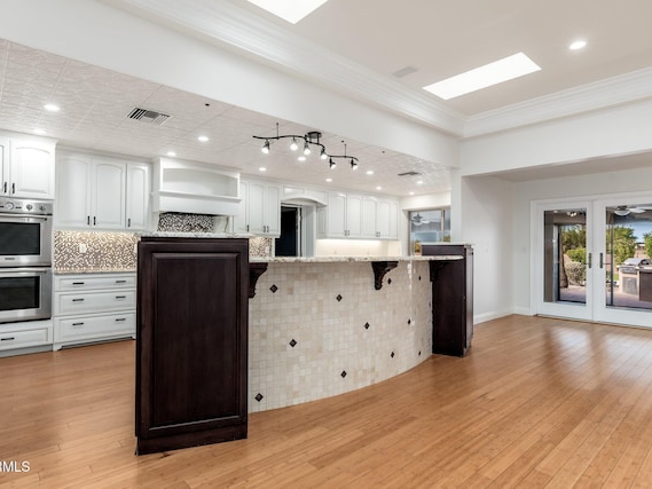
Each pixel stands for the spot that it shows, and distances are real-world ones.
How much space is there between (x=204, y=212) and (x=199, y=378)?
386cm

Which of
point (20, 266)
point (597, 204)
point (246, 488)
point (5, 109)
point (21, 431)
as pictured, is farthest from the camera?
point (597, 204)

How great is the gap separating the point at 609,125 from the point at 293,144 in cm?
376

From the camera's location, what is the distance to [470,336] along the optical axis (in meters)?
4.96

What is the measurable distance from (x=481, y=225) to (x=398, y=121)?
8.81ft

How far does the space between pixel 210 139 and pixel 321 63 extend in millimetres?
1581

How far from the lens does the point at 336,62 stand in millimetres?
4036

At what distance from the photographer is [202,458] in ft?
7.52

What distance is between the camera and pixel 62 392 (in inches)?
132

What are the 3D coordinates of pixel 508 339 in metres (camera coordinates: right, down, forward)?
(2.51, 1.32, 5.58)

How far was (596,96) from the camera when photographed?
4.70m

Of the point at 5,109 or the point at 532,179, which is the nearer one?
the point at 5,109

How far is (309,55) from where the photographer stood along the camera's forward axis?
12.5 ft

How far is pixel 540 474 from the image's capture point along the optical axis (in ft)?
7.28

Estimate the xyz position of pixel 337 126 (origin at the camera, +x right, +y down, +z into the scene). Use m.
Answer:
(0.12, -1.29, 4.35)

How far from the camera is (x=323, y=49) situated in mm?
3863

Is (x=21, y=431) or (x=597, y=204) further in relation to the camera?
(x=597, y=204)

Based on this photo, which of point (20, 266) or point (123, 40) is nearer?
point (123, 40)

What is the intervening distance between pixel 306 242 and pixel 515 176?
4.10 metres

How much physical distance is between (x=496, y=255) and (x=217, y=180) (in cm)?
512

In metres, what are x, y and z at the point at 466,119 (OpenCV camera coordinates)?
(2.02, -1.80, 5.79)

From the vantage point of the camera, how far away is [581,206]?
726cm

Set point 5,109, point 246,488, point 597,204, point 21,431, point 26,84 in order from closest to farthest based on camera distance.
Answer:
point 246,488
point 21,431
point 26,84
point 5,109
point 597,204
